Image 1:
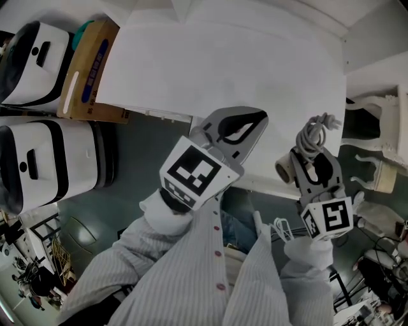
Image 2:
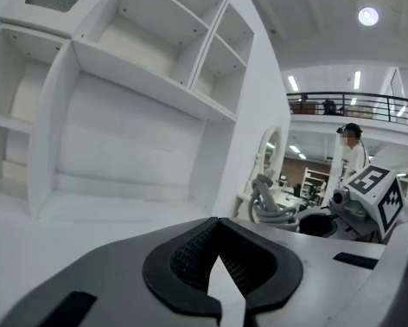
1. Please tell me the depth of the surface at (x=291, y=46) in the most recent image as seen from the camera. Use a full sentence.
From where the picture was taken, the surface at (x=291, y=46) in the most recent image is about 284.0 cm away.
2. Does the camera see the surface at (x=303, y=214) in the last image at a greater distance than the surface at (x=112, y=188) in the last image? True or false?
False.
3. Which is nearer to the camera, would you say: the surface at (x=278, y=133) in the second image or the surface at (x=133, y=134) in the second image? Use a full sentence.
For the surface at (x=278, y=133) in the second image versus the surface at (x=133, y=134) in the second image, closer to the camera is the surface at (x=133, y=134) in the second image.
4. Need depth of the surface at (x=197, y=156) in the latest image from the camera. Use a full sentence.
The camera is separated from the surface at (x=197, y=156) in the latest image by 78.3 cm.
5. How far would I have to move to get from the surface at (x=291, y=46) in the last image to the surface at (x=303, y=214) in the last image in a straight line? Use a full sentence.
The segment joining the surface at (x=291, y=46) in the last image and the surface at (x=303, y=214) in the last image has a length of 555.4 cm.
